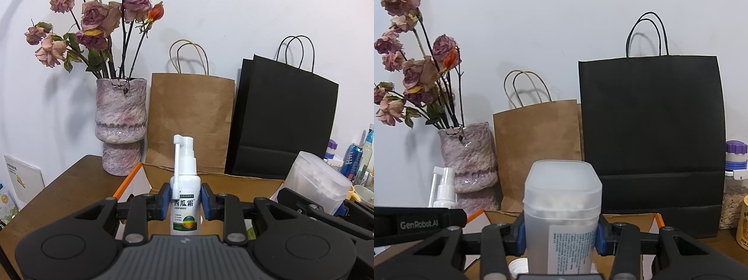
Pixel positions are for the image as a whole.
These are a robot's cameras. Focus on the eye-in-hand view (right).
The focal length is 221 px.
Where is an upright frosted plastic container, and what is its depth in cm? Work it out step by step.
Position in the image: (563, 209)
Endpoints: (524, 216), (598, 218)
Size in pixels = sqrt((598 - 524)^2 + (218 - 216)^2) = 74 px
Actual size ≈ 3.6 cm
Depth = focal length * actual size / size in pixels = 221 * 3.6 / 74 = 10.8 cm
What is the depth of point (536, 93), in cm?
49.7
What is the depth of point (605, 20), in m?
0.41
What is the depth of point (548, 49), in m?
0.47
